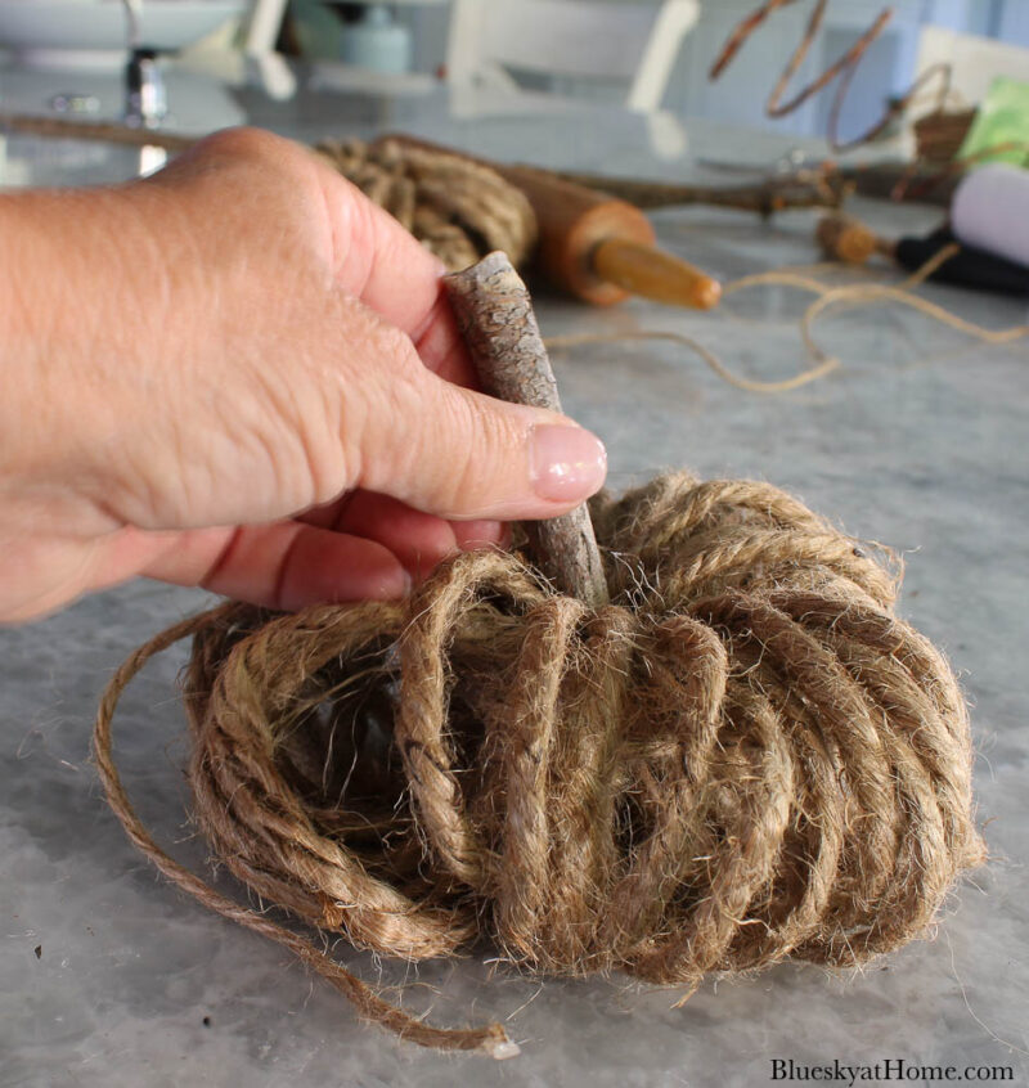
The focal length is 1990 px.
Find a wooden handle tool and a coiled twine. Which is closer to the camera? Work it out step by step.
Wooden handle tool: pixel (598, 241), depth ~ 71.5 cm
Coiled twine: pixel (585, 756), depth ~ 37.1 cm
Comparison: 37.1 < 71.5
Answer: coiled twine
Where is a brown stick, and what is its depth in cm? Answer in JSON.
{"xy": [531, 385], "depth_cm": 41.0}
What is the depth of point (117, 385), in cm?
36.1
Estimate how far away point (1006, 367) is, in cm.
66.5
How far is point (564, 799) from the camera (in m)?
0.369
